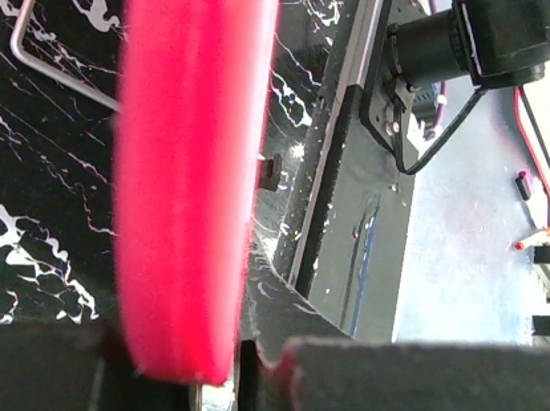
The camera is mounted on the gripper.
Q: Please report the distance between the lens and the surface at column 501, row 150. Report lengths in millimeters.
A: The estimated depth of the surface at column 501, row 150 from the camera is 757 mm.
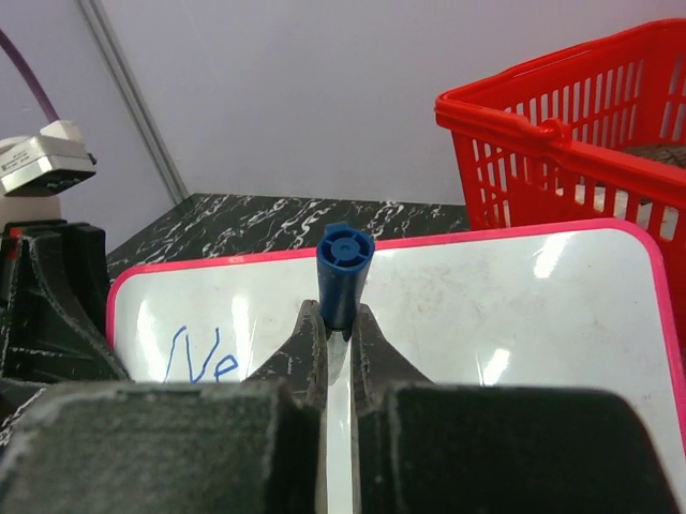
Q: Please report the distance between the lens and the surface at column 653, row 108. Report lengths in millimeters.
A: The estimated depth of the surface at column 653, row 108 from the camera is 490 mm.
